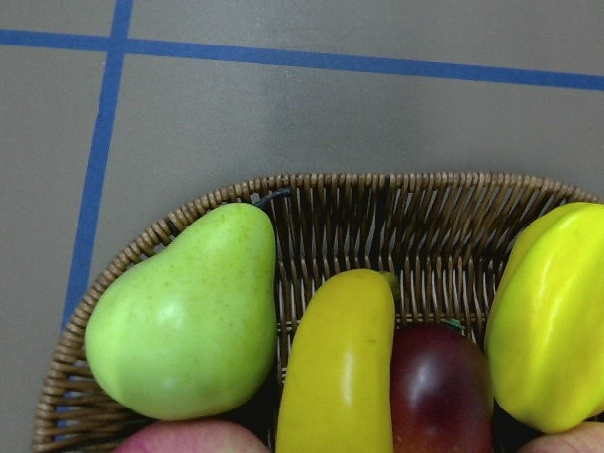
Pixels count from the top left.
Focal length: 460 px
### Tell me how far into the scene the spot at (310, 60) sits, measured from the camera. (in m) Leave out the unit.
0.274

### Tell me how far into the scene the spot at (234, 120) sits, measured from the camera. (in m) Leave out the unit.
0.264

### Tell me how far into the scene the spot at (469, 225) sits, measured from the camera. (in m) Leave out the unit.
0.237

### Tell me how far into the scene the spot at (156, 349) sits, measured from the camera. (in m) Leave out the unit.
0.160

